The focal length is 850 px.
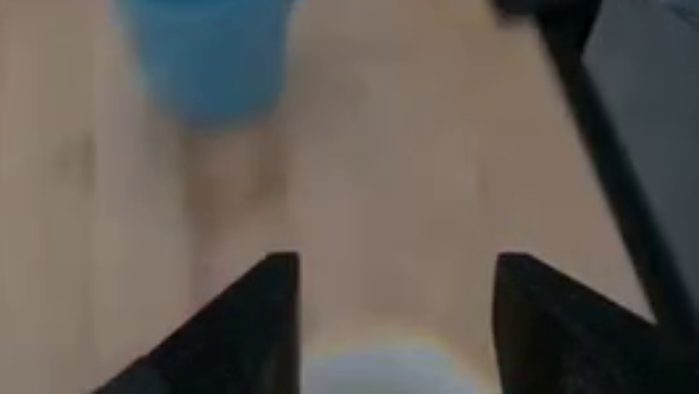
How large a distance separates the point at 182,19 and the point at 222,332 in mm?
298

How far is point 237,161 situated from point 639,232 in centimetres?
19.8

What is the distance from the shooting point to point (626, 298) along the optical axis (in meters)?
0.392

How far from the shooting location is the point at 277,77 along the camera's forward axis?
434 mm

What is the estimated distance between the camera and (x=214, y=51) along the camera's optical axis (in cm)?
38.2

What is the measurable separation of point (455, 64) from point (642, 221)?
12.8 centimetres

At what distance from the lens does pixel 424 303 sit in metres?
0.388

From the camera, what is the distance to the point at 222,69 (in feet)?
1.302

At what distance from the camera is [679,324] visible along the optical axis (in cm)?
38.5

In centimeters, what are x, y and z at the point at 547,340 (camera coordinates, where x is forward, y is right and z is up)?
(8.8, 2.0, -1.5)

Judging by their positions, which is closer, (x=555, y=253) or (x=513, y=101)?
(x=555, y=253)

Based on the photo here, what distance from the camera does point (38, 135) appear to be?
0.431 meters

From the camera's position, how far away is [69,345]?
37.4cm

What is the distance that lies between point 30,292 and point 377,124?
0.187 m

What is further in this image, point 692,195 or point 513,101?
point 692,195

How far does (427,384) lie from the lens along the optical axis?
10.69 inches

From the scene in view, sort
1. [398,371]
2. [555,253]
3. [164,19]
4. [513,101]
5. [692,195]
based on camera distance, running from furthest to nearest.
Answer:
[692,195]
[513,101]
[555,253]
[164,19]
[398,371]

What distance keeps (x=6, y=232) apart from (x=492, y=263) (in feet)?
0.753

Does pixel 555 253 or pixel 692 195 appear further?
pixel 692 195

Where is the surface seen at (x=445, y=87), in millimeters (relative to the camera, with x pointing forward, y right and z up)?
(454, 51, 59)

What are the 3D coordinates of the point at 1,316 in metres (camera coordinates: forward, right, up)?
(0.380, -0.156, -0.053)

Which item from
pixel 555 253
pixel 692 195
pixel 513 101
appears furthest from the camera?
pixel 692 195

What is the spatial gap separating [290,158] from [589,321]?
1.140 feet
